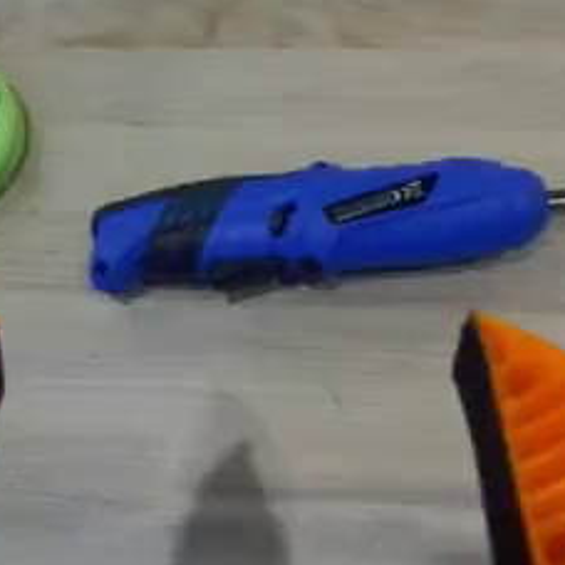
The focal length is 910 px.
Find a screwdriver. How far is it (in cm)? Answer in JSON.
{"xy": [315, 226], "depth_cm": 39.1}
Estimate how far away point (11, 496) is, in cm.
41.5
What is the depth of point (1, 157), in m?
0.446
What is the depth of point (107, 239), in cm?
41.0
